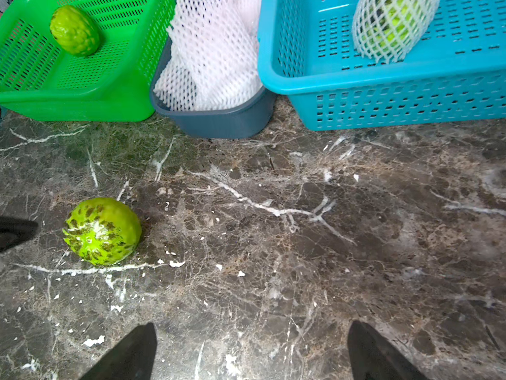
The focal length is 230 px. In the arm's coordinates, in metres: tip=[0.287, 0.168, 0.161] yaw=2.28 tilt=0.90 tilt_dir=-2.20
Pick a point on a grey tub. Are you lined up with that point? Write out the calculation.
Grey tub: pixel (225, 122)
Spot straight below the gripper: (288, 323)
Gap right in the image ≈ -0.056 m
Gap up in the image ≈ 0.199 m
Image right, in the arm's axes = (cos(yaw), sin(yaw)) = (cos(2.28), sin(2.28)) = (-0.651, 0.759)
Image up, in the arm's axes = (-sin(yaw), cos(yaw)) = (-0.759, -0.651)
Move = gap right × image right + gap up × image up = -0.056 × (-0.651, 0.759) + 0.199 × (-0.759, -0.651) = (-0.115, -0.172) m
New position = tip + move = (0.287, 0.168) + (-0.115, -0.172) = (0.172, -0.004) m
Length of the move = √((-0.115)² + (-0.172)²) = 0.207 m
Lined up (within 0.02 m)? 0.207 ≥ 0.02, so no
